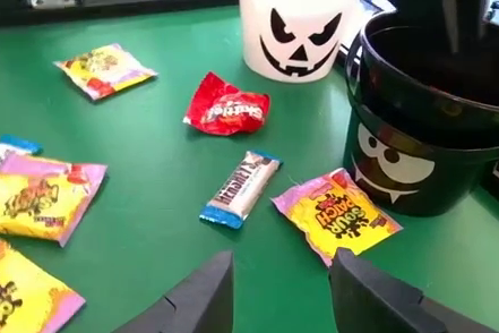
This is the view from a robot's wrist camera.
is the red packet at pixel [226, 110] thinner than 20 centimetres across
Answer: yes
If I'm looking through this camera, how far away is the red packet at pixel [226, 110]?
Answer: 36 centimetres from the camera.
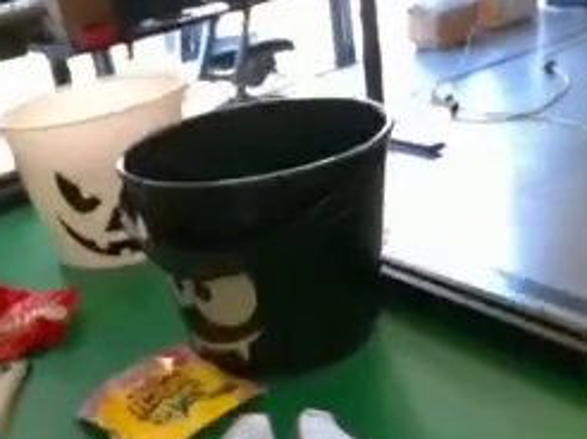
is the black bucket thinner than 30 centimetres across
Answer: yes
If I'm looking through this camera, how far away is the black bucket?
Answer: 35 centimetres from the camera.
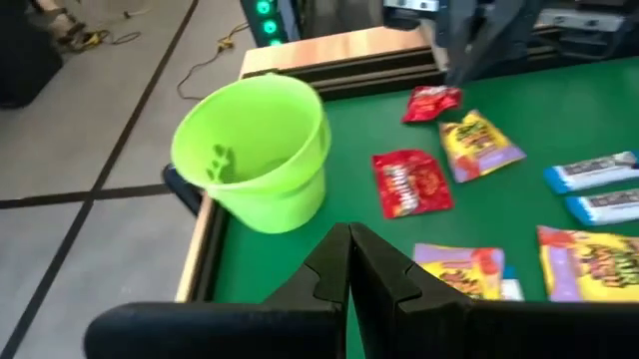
If I'm looking through this camera, how far away is the green bucket?
Answer: 38 centimetres from the camera.
